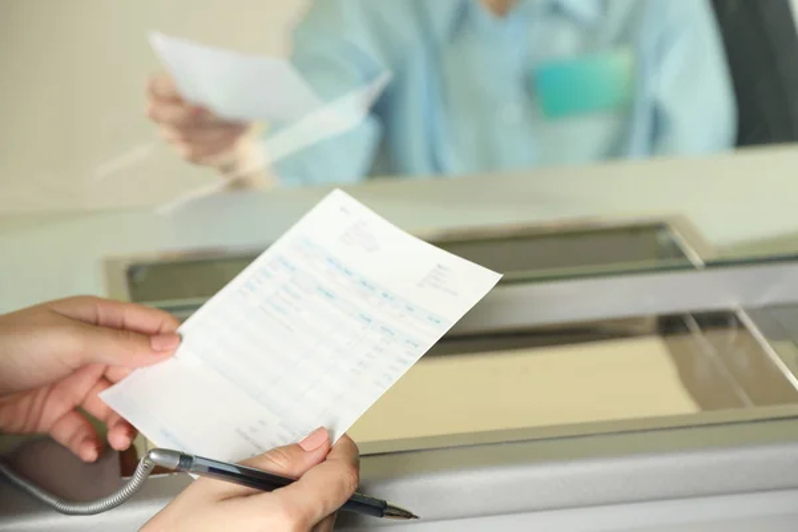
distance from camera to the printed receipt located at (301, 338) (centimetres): 76.4
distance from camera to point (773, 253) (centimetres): 85.4
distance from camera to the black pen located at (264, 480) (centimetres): 67.1
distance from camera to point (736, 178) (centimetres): 94.0
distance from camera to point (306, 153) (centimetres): 91.8
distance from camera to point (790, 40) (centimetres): 94.7
